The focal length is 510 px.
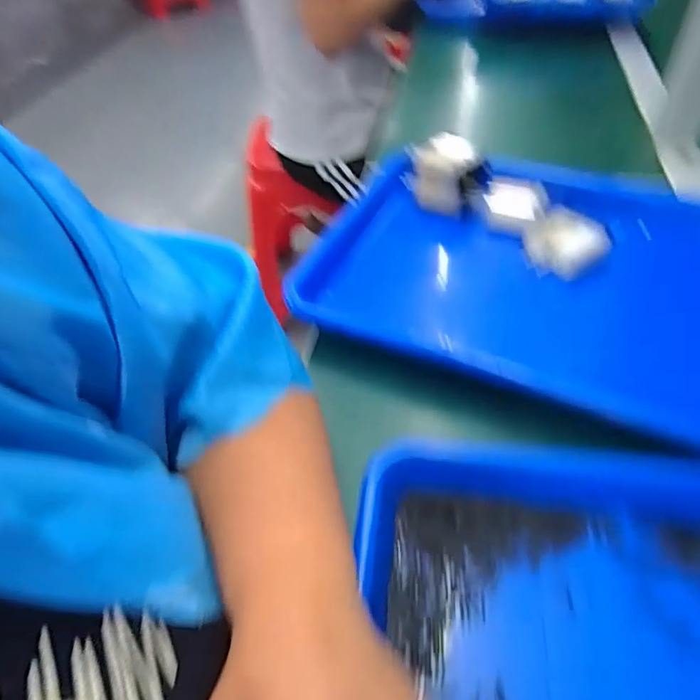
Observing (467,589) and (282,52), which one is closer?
(467,589)

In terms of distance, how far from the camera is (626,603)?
9.84 inches

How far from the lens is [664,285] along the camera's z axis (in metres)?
0.446

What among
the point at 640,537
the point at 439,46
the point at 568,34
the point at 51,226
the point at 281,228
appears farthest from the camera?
the point at 281,228

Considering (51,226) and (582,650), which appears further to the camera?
(582,650)

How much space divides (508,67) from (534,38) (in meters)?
0.066

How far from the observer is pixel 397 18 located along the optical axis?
85.2cm

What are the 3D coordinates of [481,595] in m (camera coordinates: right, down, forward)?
(0.066, 0.123, 0.256)

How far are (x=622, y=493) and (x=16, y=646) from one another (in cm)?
27.3

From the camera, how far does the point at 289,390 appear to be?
0.277 metres

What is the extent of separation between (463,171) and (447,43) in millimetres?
585

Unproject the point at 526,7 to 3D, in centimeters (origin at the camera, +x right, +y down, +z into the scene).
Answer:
(26.8, -52.2, 77.9)

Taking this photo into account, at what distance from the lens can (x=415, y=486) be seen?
0.943 ft

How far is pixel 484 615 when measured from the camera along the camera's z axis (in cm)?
25.1

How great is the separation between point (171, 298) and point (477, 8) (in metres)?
0.829

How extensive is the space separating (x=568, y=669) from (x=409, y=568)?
0.083 m

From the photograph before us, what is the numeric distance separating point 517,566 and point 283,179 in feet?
3.256

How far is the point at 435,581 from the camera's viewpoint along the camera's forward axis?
0.261 m

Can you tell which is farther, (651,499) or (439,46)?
(439,46)

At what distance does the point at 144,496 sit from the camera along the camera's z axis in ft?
0.655

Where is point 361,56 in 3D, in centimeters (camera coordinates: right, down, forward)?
(2.0, -50.8, 88.6)

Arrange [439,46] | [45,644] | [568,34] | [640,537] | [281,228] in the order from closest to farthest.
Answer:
[45,644]
[640,537]
[568,34]
[439,46]
[281,228]

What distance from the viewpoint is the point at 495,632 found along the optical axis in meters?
0.247
